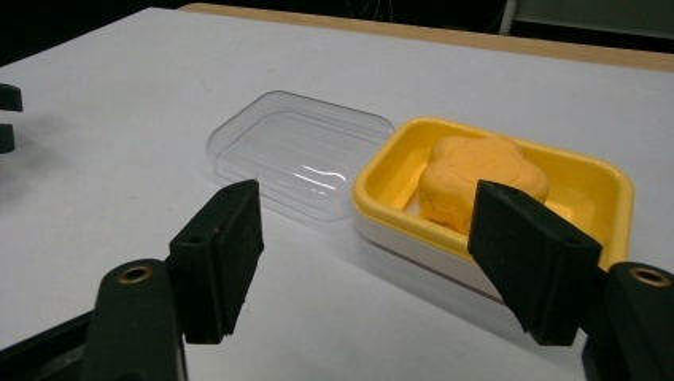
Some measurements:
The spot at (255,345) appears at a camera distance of 171 millimeters.
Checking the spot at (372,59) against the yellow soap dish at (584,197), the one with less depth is the yellow soap dish at (584,197).
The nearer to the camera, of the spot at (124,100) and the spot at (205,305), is the spot at (205,305).
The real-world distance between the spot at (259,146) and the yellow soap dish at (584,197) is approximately 225 millimeters.
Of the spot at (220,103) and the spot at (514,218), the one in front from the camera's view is the spot at (514,218).
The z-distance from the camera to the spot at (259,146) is 283 millimeters.
